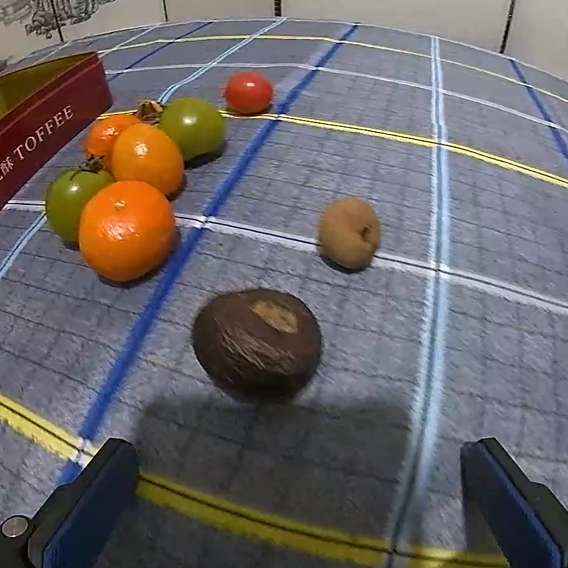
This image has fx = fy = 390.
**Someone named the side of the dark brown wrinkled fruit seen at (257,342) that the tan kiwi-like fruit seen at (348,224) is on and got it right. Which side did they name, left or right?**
right

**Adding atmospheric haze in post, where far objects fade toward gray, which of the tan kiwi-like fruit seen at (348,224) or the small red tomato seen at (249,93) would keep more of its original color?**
the tan kiwi-like fruit

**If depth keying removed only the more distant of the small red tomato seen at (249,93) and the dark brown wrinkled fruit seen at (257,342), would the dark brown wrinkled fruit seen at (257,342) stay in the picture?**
yes

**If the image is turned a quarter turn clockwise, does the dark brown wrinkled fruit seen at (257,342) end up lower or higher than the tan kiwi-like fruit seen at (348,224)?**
higher

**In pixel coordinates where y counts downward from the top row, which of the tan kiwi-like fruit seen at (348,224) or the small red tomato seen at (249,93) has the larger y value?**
the tan kiwi-like fruit

